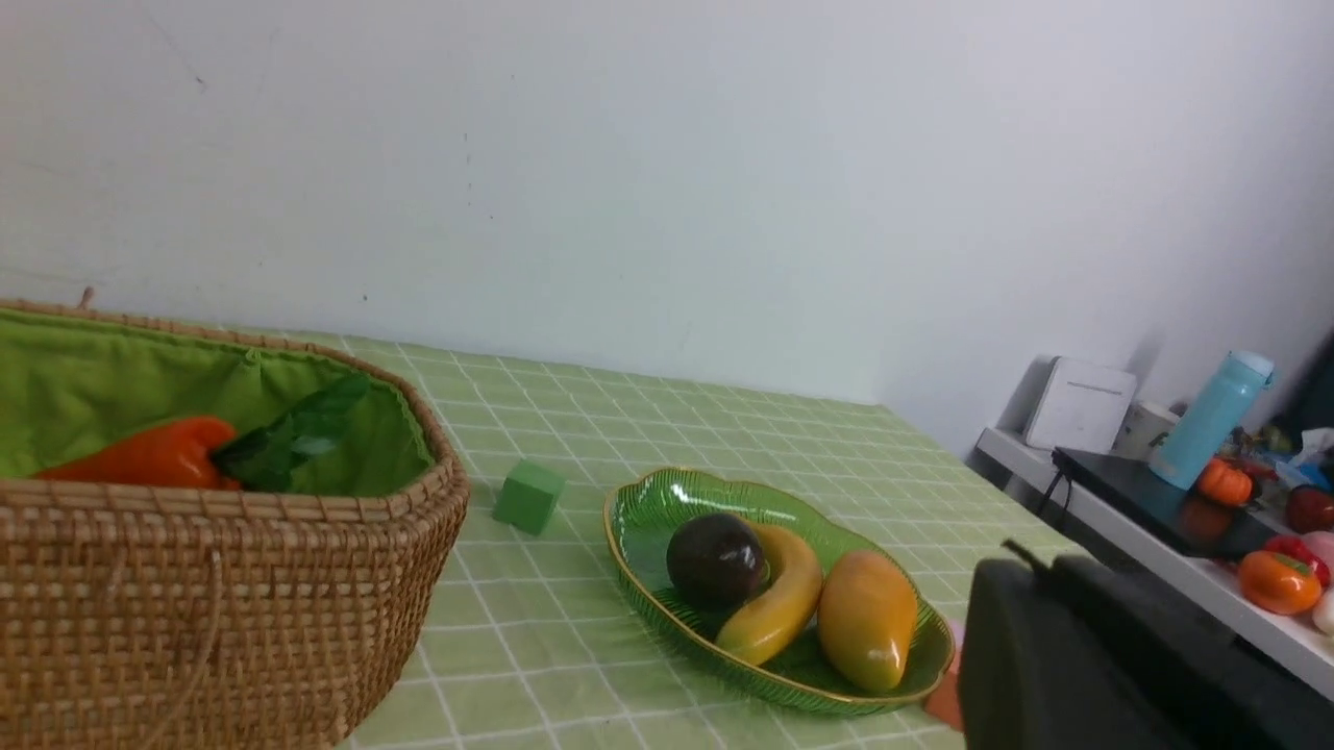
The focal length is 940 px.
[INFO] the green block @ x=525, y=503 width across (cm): 3.6
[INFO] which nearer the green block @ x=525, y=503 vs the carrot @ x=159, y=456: carrot
